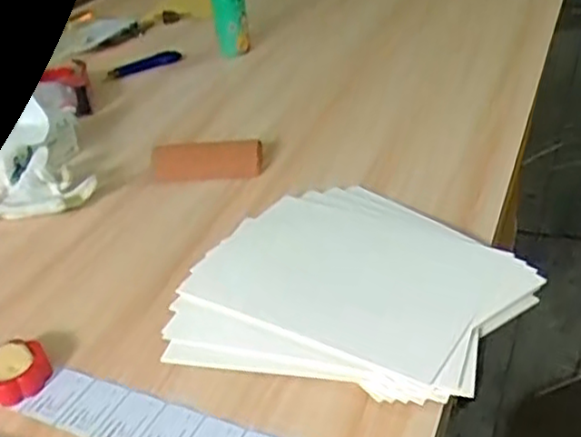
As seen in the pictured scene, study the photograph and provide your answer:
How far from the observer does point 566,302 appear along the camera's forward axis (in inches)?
70.90

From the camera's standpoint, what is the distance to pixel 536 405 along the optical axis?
4.937 feet

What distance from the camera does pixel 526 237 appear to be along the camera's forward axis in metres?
1.97

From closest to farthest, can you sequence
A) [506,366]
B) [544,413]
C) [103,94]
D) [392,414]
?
[392,414], [103,94], [544,413], [506,366]

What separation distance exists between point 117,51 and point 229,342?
1.02 m

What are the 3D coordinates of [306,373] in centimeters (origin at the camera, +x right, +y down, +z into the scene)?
(1.4, 14.0, 62.6)

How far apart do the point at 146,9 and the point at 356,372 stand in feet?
4.09

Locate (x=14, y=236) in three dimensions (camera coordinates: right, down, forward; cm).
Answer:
(-35.3, 2.3, 88.7)

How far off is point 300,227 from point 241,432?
1.047 ft

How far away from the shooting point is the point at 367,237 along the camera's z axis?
2.711ft

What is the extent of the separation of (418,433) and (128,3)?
132.4 cm

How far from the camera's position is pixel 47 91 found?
119.0cm

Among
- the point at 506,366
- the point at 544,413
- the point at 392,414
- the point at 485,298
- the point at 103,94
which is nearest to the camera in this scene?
the point at 392,414

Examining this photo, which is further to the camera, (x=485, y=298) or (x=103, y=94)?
(x=103, y=94)

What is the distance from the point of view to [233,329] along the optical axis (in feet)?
2.23

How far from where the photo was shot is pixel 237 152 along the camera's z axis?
37.61 inches

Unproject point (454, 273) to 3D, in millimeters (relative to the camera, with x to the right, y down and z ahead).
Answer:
(187, 63, 786)

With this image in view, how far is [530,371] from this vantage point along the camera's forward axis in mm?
1670

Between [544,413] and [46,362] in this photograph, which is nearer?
[46,362]

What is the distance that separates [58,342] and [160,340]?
0.11m

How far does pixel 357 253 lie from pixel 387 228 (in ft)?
0.19

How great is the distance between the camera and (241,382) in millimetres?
641

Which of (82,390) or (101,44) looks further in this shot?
(101,44)
